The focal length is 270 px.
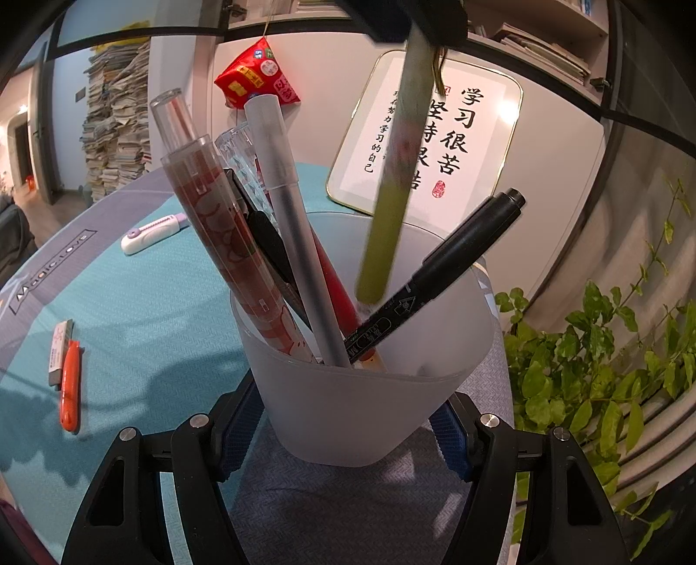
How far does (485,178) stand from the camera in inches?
9.50

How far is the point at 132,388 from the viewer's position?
11.8 centimetres

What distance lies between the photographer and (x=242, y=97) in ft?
1.446

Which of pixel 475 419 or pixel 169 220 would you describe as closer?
pixel 475 419

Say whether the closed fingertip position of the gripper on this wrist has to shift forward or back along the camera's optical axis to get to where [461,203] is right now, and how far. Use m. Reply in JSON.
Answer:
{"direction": "forward", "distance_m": 0.129}

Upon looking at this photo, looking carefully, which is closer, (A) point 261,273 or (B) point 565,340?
(A) point 261,273

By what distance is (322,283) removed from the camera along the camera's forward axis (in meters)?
0.081

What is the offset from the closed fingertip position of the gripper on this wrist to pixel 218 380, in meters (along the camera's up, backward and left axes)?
(-0.012, -0.009, 0.075)

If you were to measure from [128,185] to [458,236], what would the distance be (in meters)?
0.528

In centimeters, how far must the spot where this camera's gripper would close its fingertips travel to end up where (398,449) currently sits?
5.1

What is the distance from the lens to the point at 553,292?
67.5 cm

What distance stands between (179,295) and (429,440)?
199 mm

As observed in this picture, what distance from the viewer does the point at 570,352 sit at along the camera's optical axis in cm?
27.3

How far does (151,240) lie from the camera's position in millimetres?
216

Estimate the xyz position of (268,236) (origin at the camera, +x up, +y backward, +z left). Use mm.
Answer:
(17, -71, 22)

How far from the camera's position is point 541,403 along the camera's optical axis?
0.268 m

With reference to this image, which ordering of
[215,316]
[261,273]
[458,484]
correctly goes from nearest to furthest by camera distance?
[261,273] < [458,484] < [215,316]

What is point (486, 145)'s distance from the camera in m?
0.231

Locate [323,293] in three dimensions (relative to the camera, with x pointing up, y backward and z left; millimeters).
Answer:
(1, -82, 7)

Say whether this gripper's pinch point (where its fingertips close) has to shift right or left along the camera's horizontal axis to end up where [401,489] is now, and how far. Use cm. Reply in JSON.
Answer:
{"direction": "right", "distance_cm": 2.6}

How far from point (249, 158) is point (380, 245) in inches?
1.97

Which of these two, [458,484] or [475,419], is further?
[458,484]

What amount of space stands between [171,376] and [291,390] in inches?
4.43

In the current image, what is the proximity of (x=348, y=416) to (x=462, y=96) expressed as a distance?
33.8cm

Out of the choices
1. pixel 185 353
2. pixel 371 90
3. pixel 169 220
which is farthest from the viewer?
pixel 371 90

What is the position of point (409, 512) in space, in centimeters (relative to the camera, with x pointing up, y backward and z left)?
(-10.5, -9.7, -3.1)

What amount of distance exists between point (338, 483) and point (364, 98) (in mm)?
385
